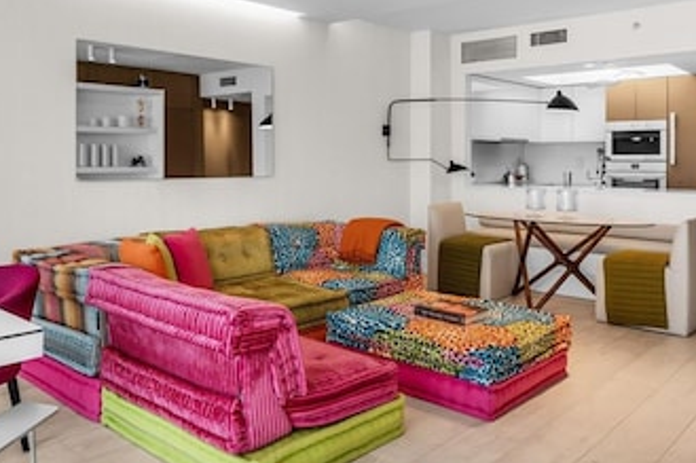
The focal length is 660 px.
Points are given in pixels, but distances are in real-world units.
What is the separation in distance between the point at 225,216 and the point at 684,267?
3440mm

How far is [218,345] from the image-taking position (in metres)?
2.47

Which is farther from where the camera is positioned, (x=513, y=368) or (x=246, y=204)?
(x=246, y=204)

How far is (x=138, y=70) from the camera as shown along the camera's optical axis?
4573mm

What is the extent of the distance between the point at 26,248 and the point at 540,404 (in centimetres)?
313

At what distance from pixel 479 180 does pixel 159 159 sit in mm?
4533

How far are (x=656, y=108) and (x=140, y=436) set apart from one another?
23.2ft

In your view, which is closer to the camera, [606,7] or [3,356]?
[3,356]

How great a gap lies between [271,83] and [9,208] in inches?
102

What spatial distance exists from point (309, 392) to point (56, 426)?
1.35 m

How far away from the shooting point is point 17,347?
1.79 meters

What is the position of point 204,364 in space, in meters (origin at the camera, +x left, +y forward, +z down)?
(0.59, 2.65, 0.53)

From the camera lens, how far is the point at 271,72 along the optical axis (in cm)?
565

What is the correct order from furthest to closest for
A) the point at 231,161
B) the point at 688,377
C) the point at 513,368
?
the point at 231,161
the point at 688,377
the point at 513,368

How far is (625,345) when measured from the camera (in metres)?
5.20

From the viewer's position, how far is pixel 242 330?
244 centimetres

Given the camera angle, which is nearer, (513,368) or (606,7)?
(513,368)

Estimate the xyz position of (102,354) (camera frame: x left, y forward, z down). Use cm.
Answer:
(121, 315, 61)

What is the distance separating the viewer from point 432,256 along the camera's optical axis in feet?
21.3

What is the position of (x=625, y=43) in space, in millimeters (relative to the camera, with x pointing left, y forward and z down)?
(-2497, 6557, -1765)

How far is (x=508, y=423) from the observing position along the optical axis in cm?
360

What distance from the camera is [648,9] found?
643 centimetres

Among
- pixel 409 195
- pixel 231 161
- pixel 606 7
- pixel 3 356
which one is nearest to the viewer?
pixel 3 356
